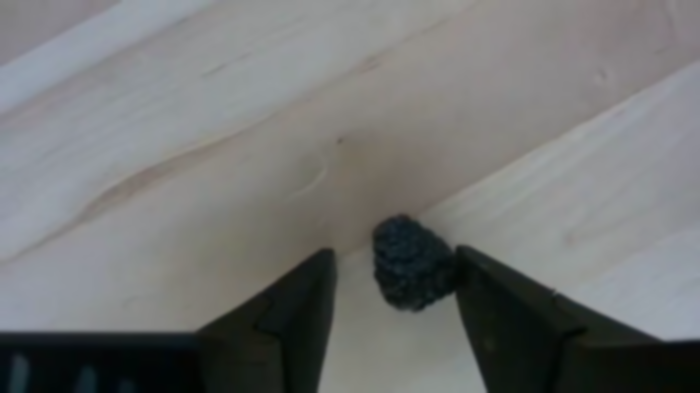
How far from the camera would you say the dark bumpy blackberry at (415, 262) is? 9 cm
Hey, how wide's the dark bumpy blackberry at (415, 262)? 2 cm
